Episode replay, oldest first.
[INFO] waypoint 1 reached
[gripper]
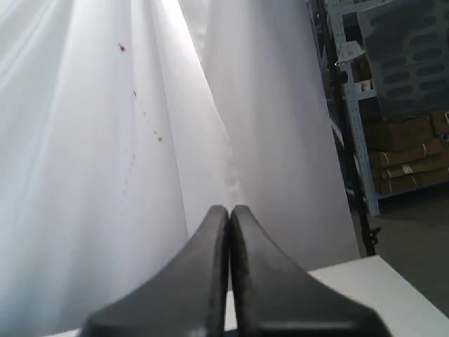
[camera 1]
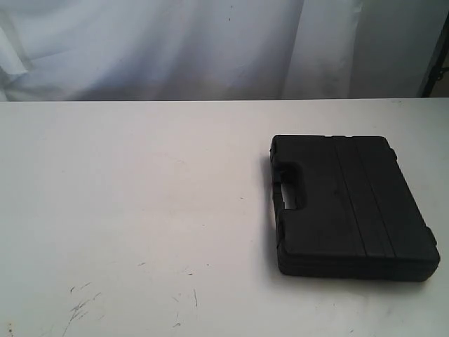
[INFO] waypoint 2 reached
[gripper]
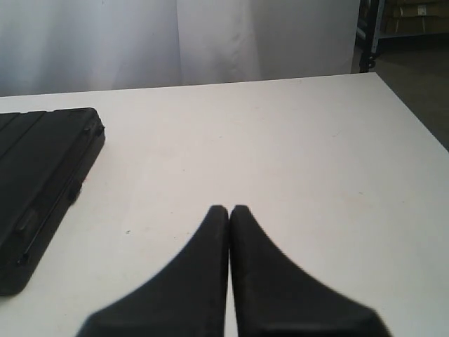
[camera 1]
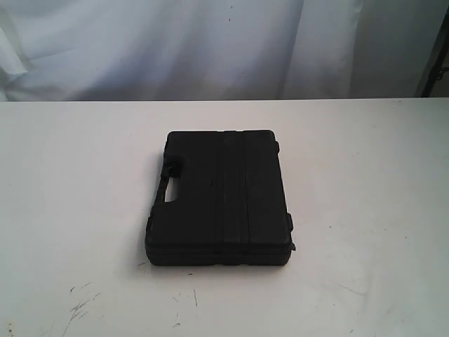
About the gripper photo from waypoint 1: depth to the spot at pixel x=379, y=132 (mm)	2747
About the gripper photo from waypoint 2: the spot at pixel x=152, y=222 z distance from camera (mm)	376
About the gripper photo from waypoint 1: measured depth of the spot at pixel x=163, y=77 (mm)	806
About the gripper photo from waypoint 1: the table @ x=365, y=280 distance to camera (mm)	622
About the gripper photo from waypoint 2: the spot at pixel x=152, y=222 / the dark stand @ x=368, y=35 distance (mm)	746
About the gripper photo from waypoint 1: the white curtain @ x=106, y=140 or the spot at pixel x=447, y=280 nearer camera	white curtain @ x=106, y=140
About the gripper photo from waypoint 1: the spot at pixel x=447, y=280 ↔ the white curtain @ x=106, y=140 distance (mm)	1801
